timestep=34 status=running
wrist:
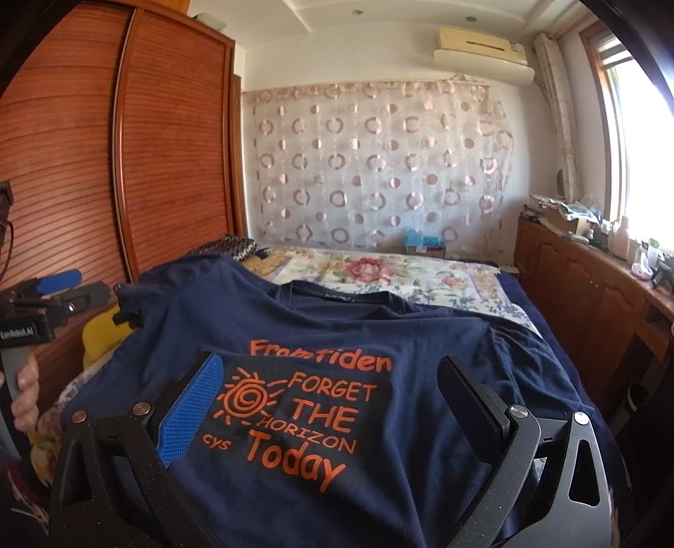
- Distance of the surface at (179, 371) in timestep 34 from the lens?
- 29.4 centimetres
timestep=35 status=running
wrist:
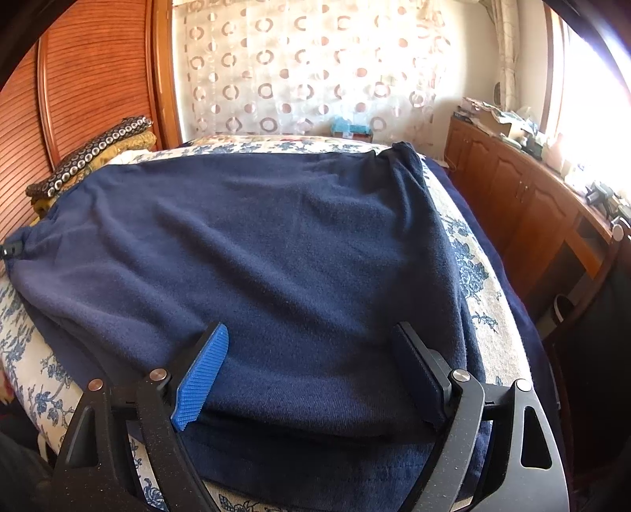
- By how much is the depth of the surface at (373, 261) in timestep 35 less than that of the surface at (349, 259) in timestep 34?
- 132.6 centimetres
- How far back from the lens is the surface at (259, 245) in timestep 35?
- 15.7 centimetres
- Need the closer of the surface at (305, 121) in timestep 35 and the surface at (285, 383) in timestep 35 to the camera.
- The surface at (285, 383) in timestep 35
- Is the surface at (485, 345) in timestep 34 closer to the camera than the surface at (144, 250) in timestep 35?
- No
